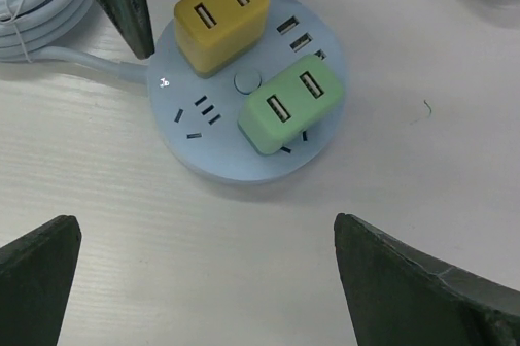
* **sideways move to the yellow plug at [221, 13]:** Right: 0.7 centimetres
* **end effector to the yellow plug at [221, 13] axial:** 9.6 centimetres
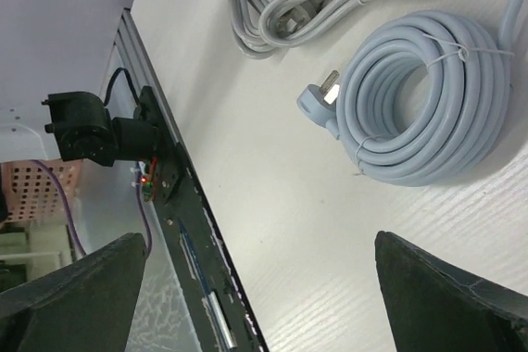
* **sideways move to the plug at [317, 99]:** Right: 4.4 centimetres
* **end effector to the plug at [317, 99] axial:** 16.7 centimetres
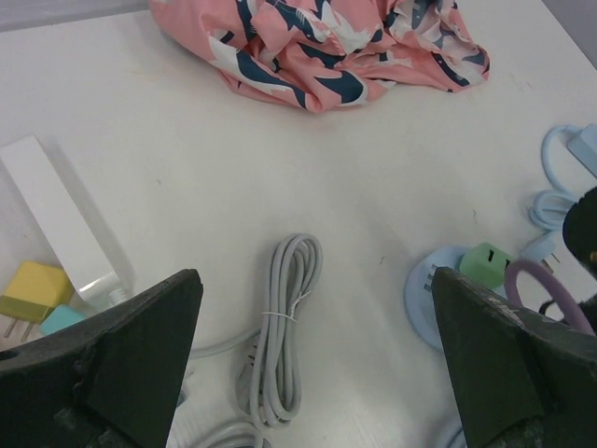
* **sideways move to the green plug at [487, 260]:** Right: 17.0 centimetres
* **end effector to the green plug at [487, 260] axial:** 14.8 centimetres
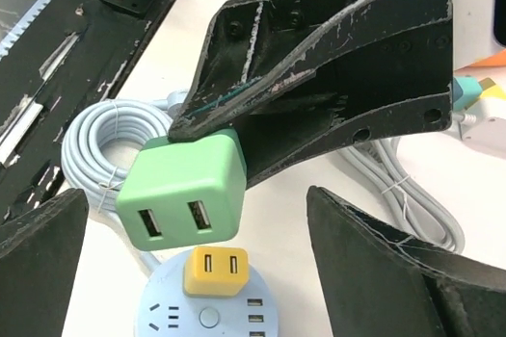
* **sideways move to the yellow plug at [217, 268]:** Right: 1.4 centimetres
* **end effector to the yellow plug at [217, 268] axial:** 3.5 centimetres
